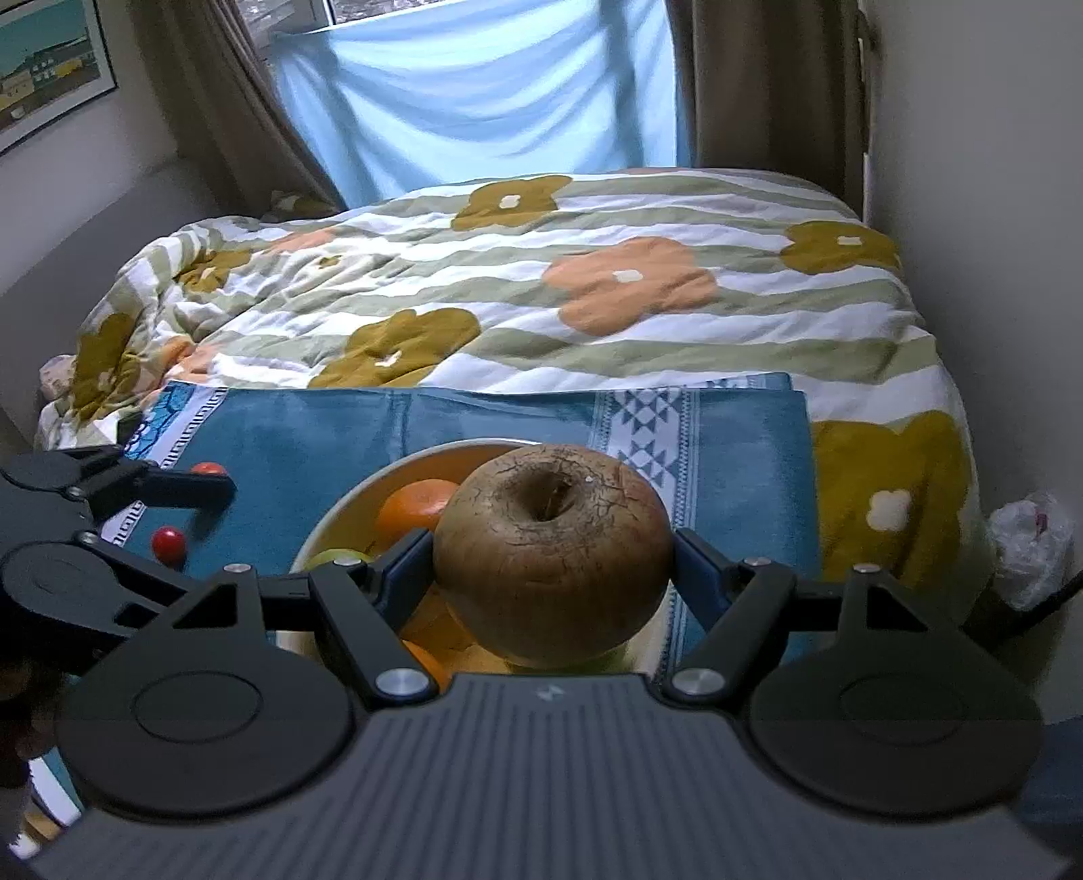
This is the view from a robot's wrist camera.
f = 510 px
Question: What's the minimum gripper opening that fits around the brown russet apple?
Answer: Somewhere near 6.1 centimeters.

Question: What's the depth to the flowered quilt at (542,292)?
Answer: 80.9 centimeters or so.

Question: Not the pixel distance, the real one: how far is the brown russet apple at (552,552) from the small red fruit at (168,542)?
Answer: I'd say 34.8 centimeters.

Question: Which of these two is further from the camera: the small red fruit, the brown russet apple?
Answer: Farther: the small red fruit

